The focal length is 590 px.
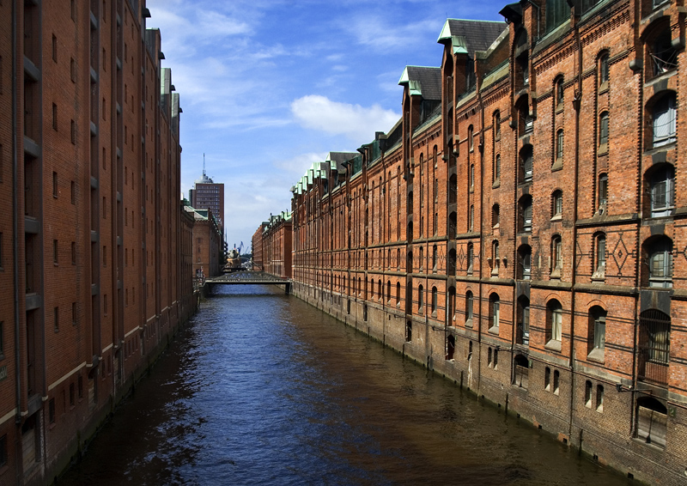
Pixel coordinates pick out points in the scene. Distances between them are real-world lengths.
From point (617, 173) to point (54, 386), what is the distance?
18.0 meters

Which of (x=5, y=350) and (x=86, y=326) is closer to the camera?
(x=5, y=350)

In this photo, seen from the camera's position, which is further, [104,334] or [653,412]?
[104,334]

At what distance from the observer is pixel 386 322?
148 ft

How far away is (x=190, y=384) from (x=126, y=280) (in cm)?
705

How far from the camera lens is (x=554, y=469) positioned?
1855cm

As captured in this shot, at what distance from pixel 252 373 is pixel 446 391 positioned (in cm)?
1257

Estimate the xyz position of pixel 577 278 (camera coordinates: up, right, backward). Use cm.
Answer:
(-122, 801, -2019)

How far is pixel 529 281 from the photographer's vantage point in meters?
23.7

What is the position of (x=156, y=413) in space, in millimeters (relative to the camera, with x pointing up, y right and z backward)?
(-7592, -8319, -26266)

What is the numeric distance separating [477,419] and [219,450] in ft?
34.3

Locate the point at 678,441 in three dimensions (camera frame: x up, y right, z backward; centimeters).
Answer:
(-508, 856, -1506)

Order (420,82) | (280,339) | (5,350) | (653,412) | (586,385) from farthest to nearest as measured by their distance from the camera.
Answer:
(280,339)
(420,82)
(586,385)
(653,412)
(5,350)

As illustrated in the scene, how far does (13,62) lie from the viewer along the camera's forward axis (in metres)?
14.2

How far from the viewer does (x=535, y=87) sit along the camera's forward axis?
23188 millimetres

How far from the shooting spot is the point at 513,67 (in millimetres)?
24688

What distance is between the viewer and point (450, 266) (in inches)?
1292

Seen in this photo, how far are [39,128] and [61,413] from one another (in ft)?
27.8

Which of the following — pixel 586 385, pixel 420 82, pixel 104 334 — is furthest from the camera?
pixel 420 82

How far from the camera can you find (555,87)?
21891mm

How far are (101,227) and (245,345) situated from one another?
80.2 feet

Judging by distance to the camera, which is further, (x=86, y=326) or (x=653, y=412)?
(x=86, y=326)

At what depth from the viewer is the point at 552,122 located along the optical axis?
869 inches
